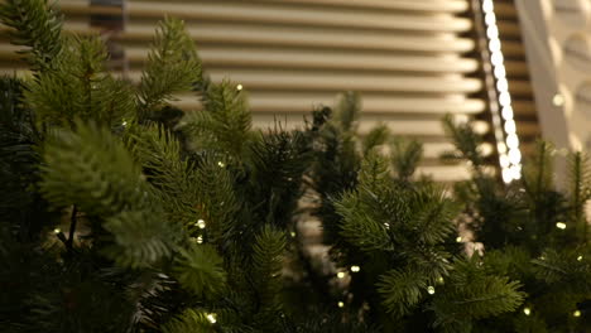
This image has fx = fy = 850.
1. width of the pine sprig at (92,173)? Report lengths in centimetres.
5.3 cm
